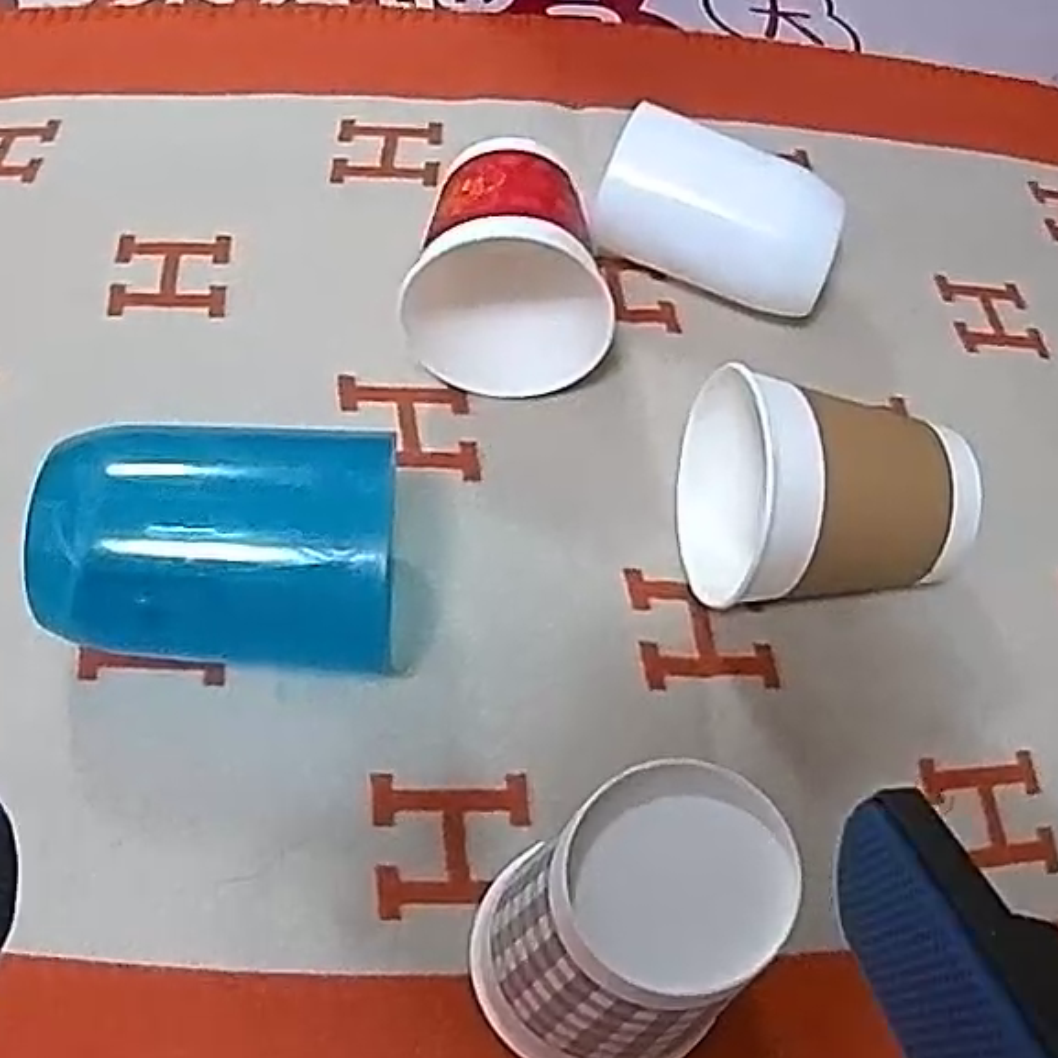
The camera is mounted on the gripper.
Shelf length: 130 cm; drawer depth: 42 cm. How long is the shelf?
The shelf is 130 cm long.

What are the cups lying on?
They are on a grey-beige cloth with orange borders and an orange letter H pattern.

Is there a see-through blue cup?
Yes, on the left.

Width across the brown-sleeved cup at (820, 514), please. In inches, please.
2.6 inches

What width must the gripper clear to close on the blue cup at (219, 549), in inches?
2.6 inches

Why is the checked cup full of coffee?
The checked cup isn't full of coffee; it looks empty, with a white inside.

